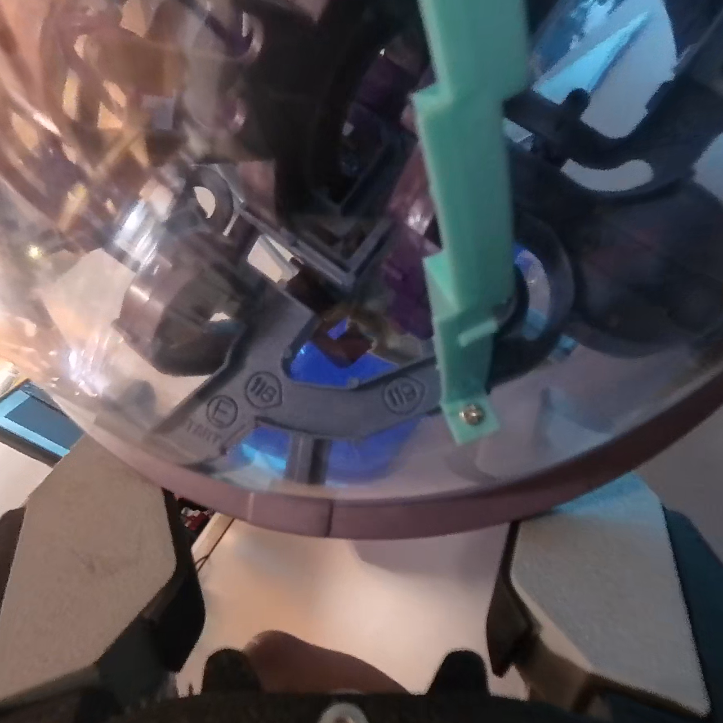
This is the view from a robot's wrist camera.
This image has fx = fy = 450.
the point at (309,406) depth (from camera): 0.077 m
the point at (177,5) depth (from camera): 0.059 m
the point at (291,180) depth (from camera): 0.067 m
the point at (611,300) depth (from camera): 0.076 m
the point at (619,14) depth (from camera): 0.066 m
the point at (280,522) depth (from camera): 0.081 m
